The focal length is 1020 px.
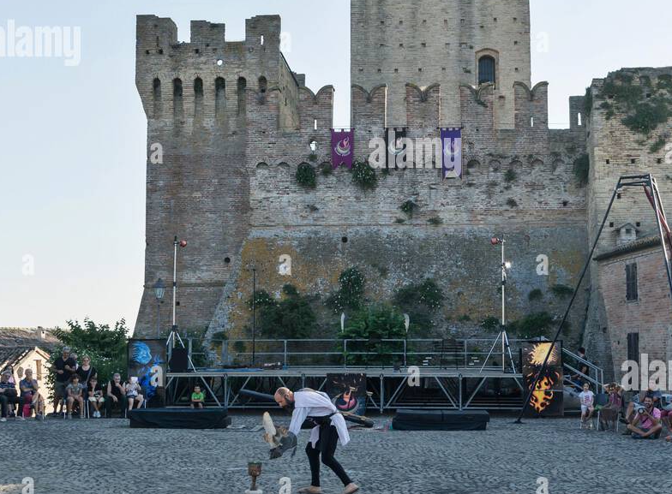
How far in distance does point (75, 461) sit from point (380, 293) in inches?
769

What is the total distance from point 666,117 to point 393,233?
10.3 meters

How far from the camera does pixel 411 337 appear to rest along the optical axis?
33.3 m

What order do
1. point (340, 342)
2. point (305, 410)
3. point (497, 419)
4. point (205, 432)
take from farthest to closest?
point (340, 342) > point (497, 419) > point (205, 432) > point (305, 410)

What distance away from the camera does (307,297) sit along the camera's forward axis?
36.0m

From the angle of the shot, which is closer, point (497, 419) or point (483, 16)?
point (497, 419)

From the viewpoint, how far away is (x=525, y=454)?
17.9 meters

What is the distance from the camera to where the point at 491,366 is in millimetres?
30676

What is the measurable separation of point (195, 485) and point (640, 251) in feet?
62.0

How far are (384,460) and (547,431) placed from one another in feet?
22.4

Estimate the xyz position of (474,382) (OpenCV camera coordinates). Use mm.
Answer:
(4159, 4065, 30755)

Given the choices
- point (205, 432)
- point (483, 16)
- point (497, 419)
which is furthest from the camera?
point (483, 16)

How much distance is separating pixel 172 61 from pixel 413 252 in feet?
39.5

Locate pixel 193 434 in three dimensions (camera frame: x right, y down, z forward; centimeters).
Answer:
(-298, 394, 2207)

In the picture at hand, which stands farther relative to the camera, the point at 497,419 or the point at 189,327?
the point at 189,327

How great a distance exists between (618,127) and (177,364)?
16.5 m

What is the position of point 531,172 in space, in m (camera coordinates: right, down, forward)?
(7.02, -2.68, 36.42)

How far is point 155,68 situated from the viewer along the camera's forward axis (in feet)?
130

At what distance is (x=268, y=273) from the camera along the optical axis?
121 feet

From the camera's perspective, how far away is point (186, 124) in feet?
129

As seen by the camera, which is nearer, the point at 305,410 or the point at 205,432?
the point at 305,410

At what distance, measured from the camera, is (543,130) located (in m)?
36.4

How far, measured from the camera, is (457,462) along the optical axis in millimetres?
16678
